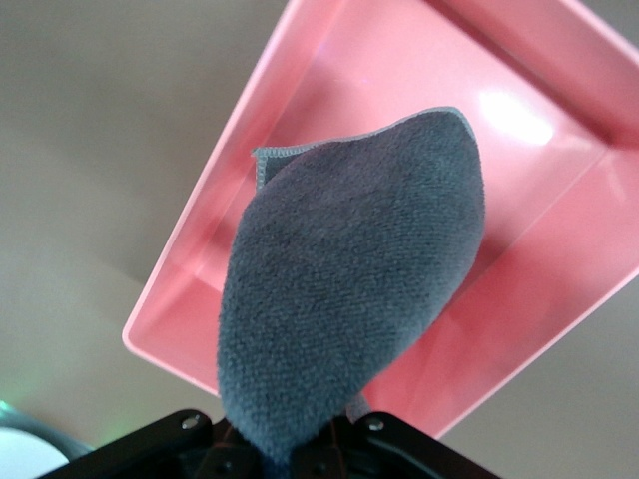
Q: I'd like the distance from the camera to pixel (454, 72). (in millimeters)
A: 281 mm
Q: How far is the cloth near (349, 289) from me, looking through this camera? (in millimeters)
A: 119 mm
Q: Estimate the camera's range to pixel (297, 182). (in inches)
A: 6.0 in
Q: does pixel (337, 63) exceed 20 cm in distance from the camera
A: yep
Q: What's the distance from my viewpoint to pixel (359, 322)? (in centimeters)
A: 11.3 cm
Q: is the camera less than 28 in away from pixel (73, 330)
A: yep
